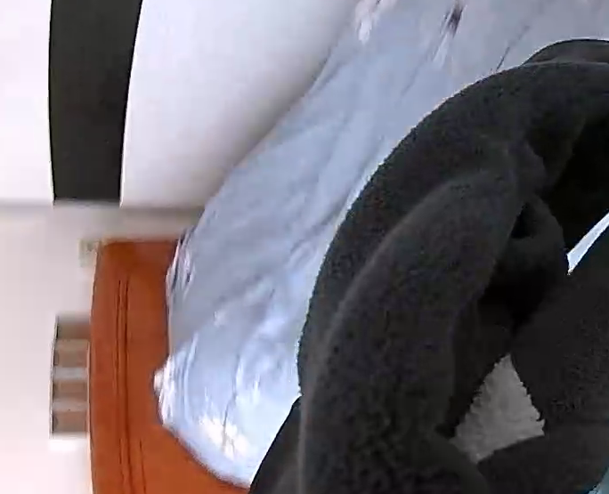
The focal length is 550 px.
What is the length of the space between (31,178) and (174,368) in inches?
41.82

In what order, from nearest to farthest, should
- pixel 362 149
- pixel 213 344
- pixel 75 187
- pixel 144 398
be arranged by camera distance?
pixel 362 149
pixel 213 344
pixel 144 398
pixel 75 187

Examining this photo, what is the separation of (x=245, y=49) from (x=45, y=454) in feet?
4.48

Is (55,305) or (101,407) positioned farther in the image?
(55,305)

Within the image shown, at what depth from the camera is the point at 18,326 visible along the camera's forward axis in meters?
1.75

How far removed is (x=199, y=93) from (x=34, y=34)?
59.5cm

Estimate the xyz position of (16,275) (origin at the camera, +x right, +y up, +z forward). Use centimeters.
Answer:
(-110.8, -7.5, 187.0)

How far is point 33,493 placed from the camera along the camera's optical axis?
1416mm

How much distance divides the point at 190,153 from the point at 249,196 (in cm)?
60.5

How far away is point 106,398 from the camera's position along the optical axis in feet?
5.00

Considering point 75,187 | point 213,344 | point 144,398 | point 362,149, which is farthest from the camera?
point 75,187

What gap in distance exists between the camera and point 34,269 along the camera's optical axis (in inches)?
74.68

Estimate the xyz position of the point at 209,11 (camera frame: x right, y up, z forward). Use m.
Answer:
(-0.305, 0.679, 1.477)

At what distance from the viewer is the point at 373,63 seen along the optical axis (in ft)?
3.43

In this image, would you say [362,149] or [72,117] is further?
[72,117]

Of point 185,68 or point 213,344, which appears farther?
point 185,68

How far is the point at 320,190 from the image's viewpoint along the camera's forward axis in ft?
3.88

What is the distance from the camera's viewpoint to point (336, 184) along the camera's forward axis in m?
1.13

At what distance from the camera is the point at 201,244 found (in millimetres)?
1470

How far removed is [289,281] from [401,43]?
530mm

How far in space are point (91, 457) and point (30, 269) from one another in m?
0.82

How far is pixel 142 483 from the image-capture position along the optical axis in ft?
4.48

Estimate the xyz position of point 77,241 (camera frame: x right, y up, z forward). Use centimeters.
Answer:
(-89.4, 3.9, 200.2)
